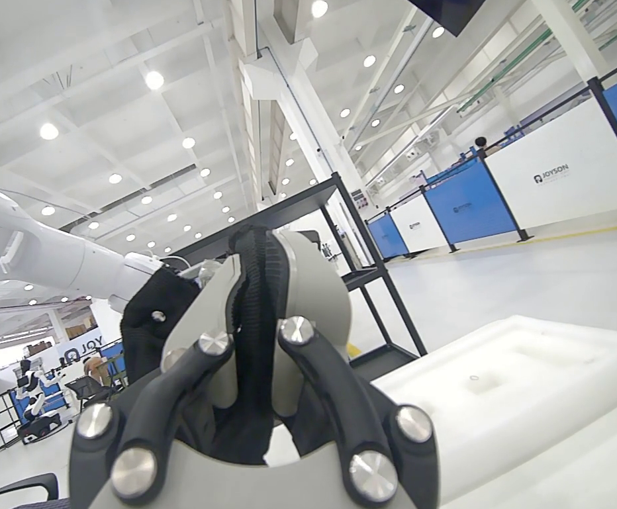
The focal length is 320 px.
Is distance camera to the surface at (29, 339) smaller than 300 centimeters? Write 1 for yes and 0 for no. 0
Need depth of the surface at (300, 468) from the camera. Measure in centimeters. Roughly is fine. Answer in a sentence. The camera sees the surface at (300, 468) at a depth of 6 centimeters.
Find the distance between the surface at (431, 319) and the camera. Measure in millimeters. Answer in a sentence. From the lens, the surface at (431, 319) is about 2514 millimeters away.
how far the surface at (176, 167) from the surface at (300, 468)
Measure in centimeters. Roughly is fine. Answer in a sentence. In the real scene, the surface at (176, 167) and the surface at (300, 468) are separated by 643 centimeters, point to point.
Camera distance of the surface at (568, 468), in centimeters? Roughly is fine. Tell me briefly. The surface at (568, 468) is at a depth of 29 centimeters.
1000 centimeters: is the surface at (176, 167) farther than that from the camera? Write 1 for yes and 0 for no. 0
